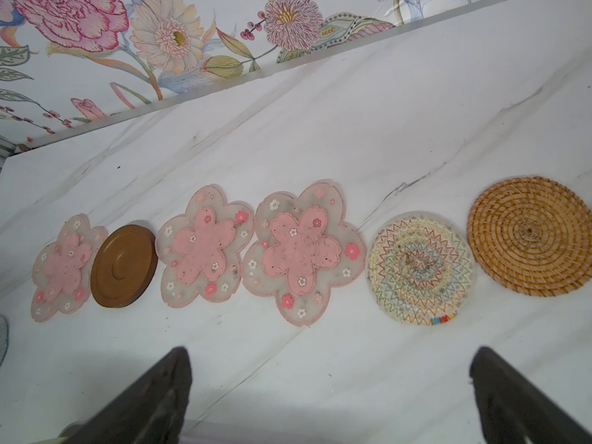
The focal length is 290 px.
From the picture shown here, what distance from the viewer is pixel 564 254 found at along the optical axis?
23.1cm

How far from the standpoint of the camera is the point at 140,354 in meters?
0.395

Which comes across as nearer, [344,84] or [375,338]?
[375,338]

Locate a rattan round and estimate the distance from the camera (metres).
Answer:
(533, 235), 0.244 metres

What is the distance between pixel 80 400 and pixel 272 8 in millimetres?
554

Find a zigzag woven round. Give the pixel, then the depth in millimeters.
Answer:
[418,269], 279 millimeters

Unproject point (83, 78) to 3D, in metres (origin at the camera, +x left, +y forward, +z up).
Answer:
(0.373, 0.537, 0.241)

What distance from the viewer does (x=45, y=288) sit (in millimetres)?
506

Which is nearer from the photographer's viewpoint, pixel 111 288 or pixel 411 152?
pixel 411 152

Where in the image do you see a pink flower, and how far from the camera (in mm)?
[62, 269], 503 mm

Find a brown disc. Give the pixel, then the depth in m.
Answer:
(123, 266), 0.440 m

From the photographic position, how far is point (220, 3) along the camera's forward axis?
401 millimetres

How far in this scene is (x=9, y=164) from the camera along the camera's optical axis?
0.676 meters

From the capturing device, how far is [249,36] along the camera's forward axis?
0.443m

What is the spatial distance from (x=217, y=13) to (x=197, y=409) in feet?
1.587

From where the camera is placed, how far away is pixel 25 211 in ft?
1.952

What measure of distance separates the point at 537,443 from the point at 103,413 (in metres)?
0.102

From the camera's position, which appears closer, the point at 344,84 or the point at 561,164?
the point at 561,164

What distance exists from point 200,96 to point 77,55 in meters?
0.203

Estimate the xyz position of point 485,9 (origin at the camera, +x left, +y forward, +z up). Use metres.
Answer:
(-0.246, 0.327, 0.259)

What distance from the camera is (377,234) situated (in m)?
0.307
